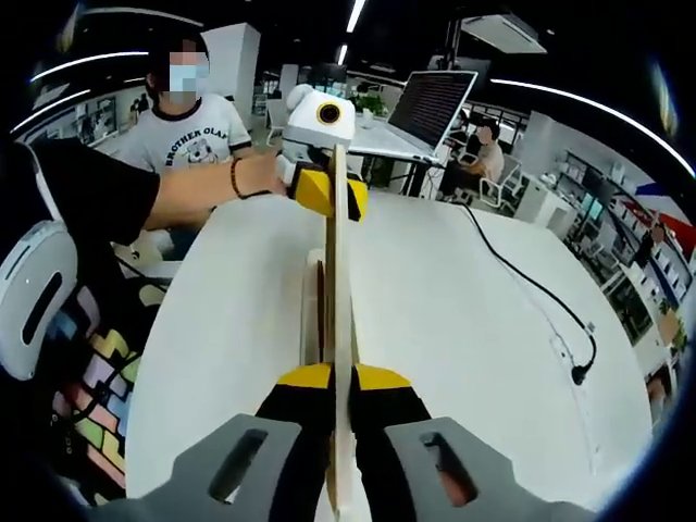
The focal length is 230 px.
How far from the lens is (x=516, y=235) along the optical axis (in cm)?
53.0

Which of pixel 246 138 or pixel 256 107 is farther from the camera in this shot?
pixel 256 107

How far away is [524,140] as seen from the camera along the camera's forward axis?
346.0cm

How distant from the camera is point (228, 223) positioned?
35.3 centimetres

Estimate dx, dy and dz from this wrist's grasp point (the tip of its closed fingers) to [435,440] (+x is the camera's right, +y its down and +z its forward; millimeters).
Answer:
(15, -2, -80)

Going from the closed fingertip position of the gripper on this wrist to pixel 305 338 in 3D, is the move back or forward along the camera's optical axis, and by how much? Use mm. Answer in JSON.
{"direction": "forward", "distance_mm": 91}

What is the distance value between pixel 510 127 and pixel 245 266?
240.25 inches

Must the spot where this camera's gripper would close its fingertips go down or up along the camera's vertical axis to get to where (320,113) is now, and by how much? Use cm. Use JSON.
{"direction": "up", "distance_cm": 21.1}

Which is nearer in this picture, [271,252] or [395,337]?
[395,337]

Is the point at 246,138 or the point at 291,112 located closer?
the point at 291,112

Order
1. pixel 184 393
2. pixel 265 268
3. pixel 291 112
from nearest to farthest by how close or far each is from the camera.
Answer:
1. pixel 184 393
2. pixel 291 112
3. pixel 265 268

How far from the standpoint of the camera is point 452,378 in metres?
0.204

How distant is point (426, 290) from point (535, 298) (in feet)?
0.859

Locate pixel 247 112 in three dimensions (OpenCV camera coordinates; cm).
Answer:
(-201.2, -301.8, 368.8)

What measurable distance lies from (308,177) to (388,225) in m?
0.271

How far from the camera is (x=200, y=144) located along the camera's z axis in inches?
20.85

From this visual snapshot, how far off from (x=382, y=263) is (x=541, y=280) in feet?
1.308

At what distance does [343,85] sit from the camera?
3.207 metres

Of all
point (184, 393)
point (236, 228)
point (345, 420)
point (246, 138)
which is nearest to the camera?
point (345, 420)

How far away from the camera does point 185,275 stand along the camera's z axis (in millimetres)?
252

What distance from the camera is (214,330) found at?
207 mm

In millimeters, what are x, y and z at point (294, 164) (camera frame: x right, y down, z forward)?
(-48, -89, 198)

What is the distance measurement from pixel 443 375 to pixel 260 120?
5.131m

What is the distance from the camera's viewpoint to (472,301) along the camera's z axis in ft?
0.986

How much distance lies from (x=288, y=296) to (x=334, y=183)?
0.149 meters

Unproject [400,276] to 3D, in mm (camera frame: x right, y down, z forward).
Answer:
(79, 25, 319)

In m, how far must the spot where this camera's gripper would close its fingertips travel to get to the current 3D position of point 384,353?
0.108
